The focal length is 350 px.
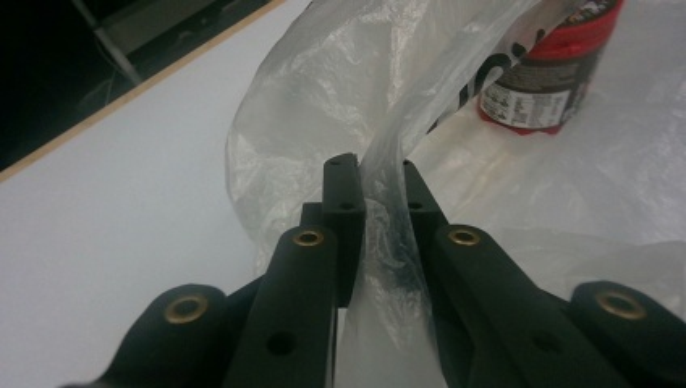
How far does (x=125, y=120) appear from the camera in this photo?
1.141 feet

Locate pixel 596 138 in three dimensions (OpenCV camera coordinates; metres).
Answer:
(0.158, -0.035, 0.218)

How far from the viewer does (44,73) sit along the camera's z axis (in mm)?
1466

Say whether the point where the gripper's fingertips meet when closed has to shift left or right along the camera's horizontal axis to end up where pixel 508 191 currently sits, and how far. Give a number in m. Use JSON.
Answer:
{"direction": "right", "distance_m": 0.088}

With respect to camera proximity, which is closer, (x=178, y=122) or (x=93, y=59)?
(x=178, y=122)

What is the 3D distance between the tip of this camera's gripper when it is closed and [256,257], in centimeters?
12.8

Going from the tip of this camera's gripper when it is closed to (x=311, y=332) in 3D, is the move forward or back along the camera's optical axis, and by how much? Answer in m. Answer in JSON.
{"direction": "back", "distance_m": 0.060}

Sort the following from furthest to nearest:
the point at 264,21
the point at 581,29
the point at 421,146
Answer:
the point at 264,21, the point at 421,146, the point at 581,29

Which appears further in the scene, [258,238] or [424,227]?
[258,238]

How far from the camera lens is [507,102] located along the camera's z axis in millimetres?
212

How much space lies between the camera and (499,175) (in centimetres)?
21.5

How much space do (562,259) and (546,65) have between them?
102mm

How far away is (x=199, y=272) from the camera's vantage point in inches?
8.70

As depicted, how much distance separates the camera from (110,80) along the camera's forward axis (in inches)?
66.71

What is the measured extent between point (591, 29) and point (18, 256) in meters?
0.397

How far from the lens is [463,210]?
0.671ft

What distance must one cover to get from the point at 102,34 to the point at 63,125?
1.650ft

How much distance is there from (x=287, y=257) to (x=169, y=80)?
1.258 feet

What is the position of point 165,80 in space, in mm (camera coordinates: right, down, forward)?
(-194, -125, 382)

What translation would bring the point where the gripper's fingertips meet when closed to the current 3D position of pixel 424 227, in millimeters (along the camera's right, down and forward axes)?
(10, 0, -30)

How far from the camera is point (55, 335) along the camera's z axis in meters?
0.213

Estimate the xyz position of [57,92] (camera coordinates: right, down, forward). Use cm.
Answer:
(-125.0, -44.4, 152.4)

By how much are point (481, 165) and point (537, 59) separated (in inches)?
2.64

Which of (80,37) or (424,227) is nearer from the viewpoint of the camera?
(424,227)

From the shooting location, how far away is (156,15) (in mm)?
1529

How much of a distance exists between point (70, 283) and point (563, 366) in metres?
0.287

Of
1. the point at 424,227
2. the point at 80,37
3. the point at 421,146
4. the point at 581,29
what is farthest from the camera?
the point at 80,37
